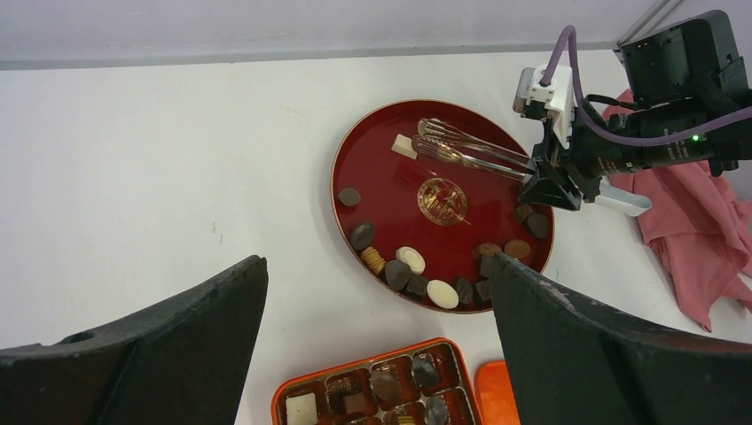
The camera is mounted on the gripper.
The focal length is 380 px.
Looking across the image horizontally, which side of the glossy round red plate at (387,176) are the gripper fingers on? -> left
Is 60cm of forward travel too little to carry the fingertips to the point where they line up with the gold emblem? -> no
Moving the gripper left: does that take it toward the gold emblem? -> no
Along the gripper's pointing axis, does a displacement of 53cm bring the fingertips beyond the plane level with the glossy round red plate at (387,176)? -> yes
